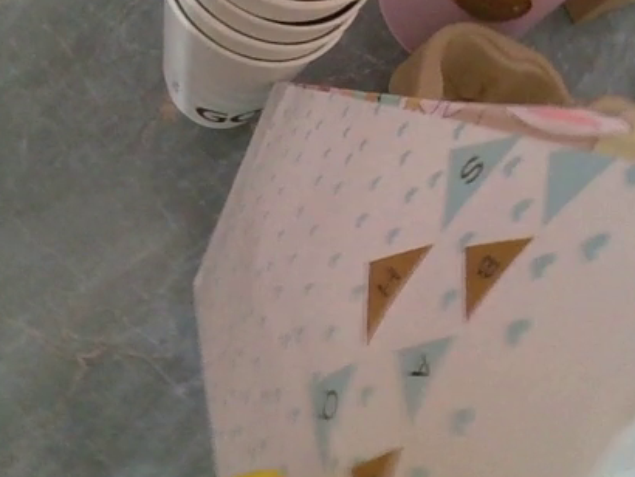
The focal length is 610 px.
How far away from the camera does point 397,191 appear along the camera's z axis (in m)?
0.111

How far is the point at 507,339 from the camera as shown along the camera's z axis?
0.065 metres

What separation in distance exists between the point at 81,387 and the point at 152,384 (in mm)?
36

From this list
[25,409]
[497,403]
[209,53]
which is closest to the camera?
[497,403]

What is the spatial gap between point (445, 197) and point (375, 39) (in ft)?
1.180

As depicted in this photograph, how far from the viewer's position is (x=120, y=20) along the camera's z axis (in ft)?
1.206

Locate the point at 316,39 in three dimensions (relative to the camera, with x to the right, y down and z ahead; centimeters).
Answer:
(0.0, -8.4, 26.0)

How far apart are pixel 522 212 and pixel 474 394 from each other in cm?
2.2

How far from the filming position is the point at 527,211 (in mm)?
70

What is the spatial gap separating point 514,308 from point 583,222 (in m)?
0.012

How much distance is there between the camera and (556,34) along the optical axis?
486 millimetres

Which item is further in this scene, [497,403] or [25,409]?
[25,409]

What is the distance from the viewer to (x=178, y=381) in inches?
13.23

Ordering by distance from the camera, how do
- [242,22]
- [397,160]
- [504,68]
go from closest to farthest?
[397,160] < [242,22] < [504,68]

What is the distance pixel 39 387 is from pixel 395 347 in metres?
0.278

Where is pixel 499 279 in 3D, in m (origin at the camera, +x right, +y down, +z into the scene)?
(0.021, 0.005, 0.070)

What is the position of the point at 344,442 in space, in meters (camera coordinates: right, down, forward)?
(0.004, 0.031, 0.092)

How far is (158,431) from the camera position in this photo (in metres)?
0.327

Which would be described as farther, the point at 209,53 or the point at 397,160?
the point at 209,53

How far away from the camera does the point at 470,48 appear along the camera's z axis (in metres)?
0.351

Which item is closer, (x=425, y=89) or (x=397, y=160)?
(x=397, y=160)

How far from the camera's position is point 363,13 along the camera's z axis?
42.7 cm

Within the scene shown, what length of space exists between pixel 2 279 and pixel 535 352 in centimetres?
31.7
